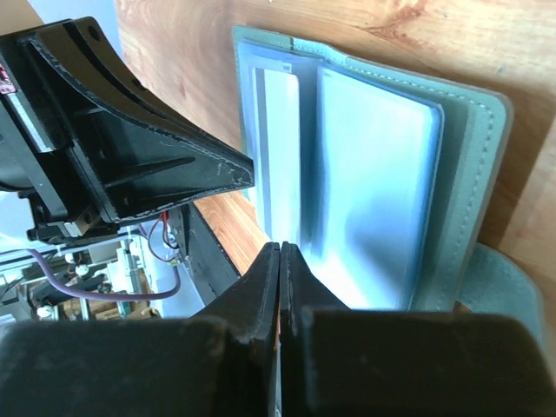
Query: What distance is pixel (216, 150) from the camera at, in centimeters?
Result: roughly 20.0 cm
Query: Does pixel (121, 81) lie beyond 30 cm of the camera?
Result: no
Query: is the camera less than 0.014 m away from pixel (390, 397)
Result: no
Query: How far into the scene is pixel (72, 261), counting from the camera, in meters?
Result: roughly 1.324 m
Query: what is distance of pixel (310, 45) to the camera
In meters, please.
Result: roughly 0.147 m
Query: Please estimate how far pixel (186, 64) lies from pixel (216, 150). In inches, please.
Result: roughly 5.9 in
